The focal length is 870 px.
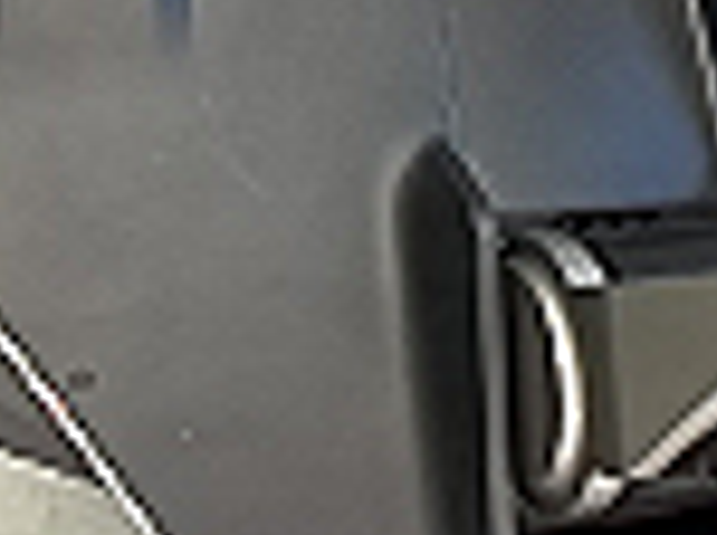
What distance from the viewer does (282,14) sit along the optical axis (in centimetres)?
42.0

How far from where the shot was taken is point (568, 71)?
494mm

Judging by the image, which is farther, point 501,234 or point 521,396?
point 501,234

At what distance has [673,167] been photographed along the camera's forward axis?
501 mm

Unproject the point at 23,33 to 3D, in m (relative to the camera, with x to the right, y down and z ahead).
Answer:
(-0.148, -0.105, 0.394)

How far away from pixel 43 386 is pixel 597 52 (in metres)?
0.348

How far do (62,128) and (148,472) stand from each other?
15.6 centimetres

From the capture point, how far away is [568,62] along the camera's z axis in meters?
0.495

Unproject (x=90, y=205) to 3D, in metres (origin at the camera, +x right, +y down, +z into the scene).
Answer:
(-0.118, -0.028, 0.395)

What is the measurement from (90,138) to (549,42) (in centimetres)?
26.1

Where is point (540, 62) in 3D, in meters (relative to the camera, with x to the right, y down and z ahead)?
(0.105, -0.119, 0.490)

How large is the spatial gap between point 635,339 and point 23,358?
256mm

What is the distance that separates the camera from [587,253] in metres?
0.377

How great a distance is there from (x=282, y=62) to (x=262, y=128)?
35mm

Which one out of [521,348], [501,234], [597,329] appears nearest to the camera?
[597,329]

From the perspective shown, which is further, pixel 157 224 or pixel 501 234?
pixel 501 234

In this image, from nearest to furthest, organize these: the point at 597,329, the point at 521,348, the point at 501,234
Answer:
the point at 597,329 < the point at 521,348 < the point at 501,234

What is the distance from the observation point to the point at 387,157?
419mm

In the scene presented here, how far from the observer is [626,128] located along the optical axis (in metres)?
0.497

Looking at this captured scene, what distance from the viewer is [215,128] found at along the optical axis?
40.7cm

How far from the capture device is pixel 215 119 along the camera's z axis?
408 mm

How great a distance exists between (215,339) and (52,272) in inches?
2.97

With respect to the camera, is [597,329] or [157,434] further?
[157,434]
